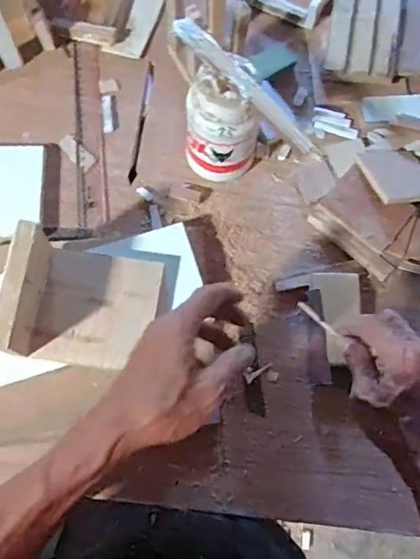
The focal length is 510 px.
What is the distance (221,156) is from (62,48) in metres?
0.27

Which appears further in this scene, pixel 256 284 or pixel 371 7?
pixel 371 7

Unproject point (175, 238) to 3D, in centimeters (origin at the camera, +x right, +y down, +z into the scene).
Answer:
(-3.7, -4.4, 54.0)

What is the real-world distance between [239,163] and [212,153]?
41mm

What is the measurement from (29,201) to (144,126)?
0.17 meters

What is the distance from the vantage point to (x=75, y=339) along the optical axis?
1.584 ft

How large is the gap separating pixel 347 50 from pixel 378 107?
87 millimetres

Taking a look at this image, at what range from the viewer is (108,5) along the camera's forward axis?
2.144ft

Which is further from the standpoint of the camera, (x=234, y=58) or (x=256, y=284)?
(x=256, y=284)

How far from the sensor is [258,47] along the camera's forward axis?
646 mm

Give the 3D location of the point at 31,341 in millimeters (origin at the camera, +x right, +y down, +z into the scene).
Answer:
(-170, 60, 485)

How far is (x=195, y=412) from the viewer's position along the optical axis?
33.7cm

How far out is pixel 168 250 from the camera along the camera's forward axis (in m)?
0.53

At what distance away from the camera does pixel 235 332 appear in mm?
539

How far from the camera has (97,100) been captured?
622mm

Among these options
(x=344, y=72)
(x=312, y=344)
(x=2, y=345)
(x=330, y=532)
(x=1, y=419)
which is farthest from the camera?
(x=330, y=532)

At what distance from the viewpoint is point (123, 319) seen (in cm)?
49.0

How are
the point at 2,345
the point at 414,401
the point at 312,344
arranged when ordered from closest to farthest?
the point at 414,401 < the point at 2,345 < the point at 312,344

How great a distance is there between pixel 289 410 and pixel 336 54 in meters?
0.45

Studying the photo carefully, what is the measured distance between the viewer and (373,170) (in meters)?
0.57

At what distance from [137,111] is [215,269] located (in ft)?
0.75

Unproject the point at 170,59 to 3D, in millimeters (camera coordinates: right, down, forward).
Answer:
(-50, -281, 644)
